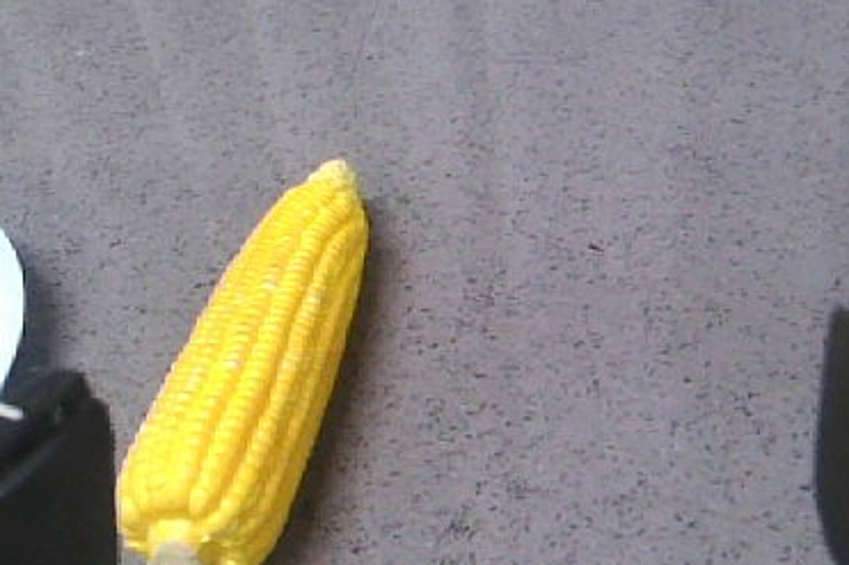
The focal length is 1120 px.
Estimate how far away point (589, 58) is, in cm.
55.9
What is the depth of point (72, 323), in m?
0.433
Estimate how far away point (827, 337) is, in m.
0.381
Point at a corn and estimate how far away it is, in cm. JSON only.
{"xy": [220, 447], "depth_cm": 31.4}
